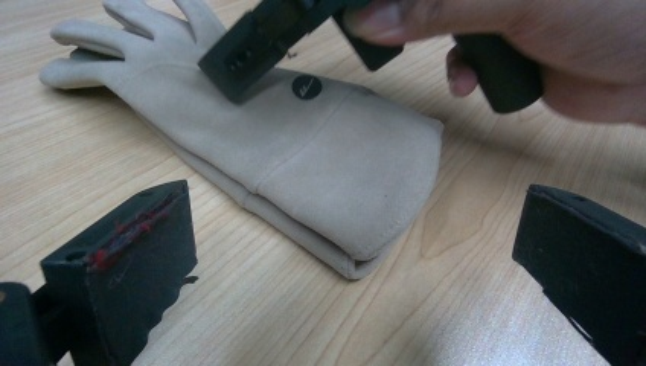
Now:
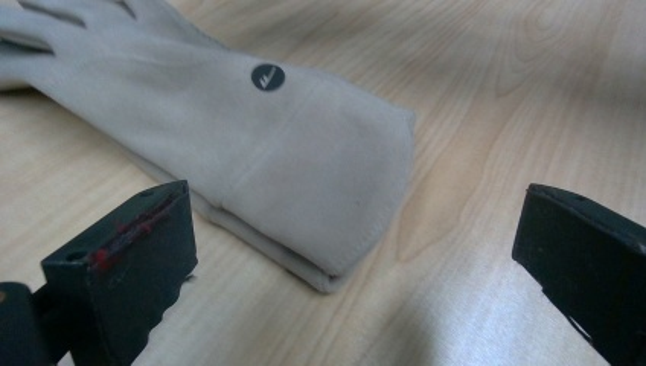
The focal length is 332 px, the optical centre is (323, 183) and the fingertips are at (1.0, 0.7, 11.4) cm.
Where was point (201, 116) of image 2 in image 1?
[246, 117]
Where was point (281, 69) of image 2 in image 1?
[318, 80]
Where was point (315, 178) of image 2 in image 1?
[345, 173]
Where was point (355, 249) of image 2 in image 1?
[382, 235]
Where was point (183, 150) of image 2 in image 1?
[227, 144]
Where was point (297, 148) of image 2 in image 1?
[331, 146]
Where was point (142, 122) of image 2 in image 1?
[192, 120]
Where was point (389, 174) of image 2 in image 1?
[416, 171]
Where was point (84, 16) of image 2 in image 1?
[154, 30]
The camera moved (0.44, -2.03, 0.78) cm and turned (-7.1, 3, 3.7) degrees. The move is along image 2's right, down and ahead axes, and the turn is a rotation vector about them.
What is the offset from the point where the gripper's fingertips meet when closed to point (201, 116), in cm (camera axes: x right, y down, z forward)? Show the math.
Same point in image 1: (246, 117)
Lens distortion: small
With the camera's turn undone = (246, 117) rotated by (7.1, -3, -3.7) degrees = (219, 78)
Shift in y = 78 - 116 = -38 px
Pixels from centre = 78 - 183 = -105 px
Depth = (focal length × move down - pixels from centre × move ahead) / shift = (332 × (-2.03) - (-105) × 0.78) / (-38) = (-673.96 - (-81.9)) / (-38) = -592.06 / (-38) = 15.6 cm
Right of the camera = (x - centre x) × depth / focal length = (201 - 323) × 15.6 / 332 = -5.7 cm
Down from the camera = (y - centre y) × depth / focal length = (116 - 183) × 15.6 / 332 = -3.1 cm
Offset = (right, down, depth) - fingertips = (-5.7, -3.1, 15.6) - (1.0, 0.7, 11.4) = (-6.7, -3.8, 4.2) cm
Is that point where the fingertips would close? no
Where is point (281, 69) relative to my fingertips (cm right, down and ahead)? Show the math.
Same point in image 1: (318, 80)
Lens distortion: small
With the camera's turn undone = (318, 80) rotated by (7.1, -3, -3.7) degrees = (292, 34)
Shift in y = 34 - 69 = -35 px
Pixels from centre = 34 - 183 = -149 px
Depth = (focal length × move down - pixels from centre × move ahead) / shift = (332 × (-2.03) - (-149) × 0.78) / (-35) = (-673.96 - (-116.22)) / (-35) = -557.74 / (-35) = 15.9 cm
Right of the camera = (x - centre x) × depth / focal length = (281 - 323) × 15.9 / 332 = -2.0 cm
Down from the camera = (y - centre y) × depth / focal length = (69 - 183) × 15.9 / 332 = -5.5 cm
Offset = (right, down, depth) - fingertips = (-2.0, -5.5, 15.9) - (1.0, 0.7, 11.4) = (-3.0, -6.2, 4.5) cm
Is that point where the fingertips would close? no
